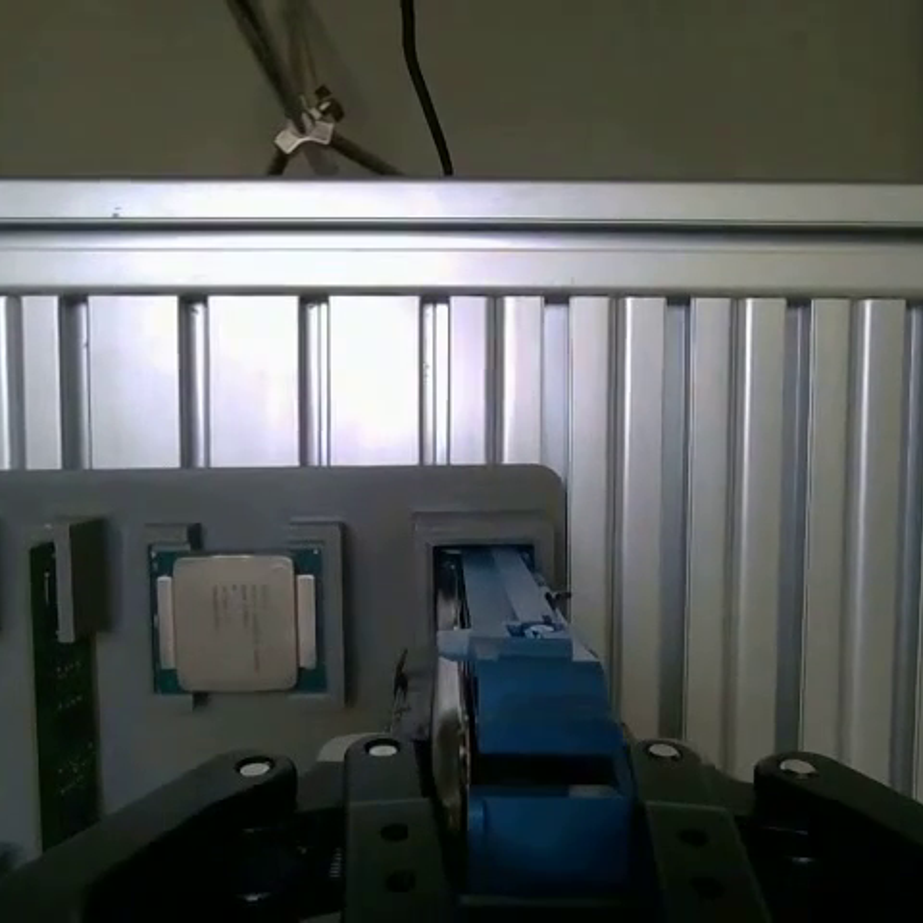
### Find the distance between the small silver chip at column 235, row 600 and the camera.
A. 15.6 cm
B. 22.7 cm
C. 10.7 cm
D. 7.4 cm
B

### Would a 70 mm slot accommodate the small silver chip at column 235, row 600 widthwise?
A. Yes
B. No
A

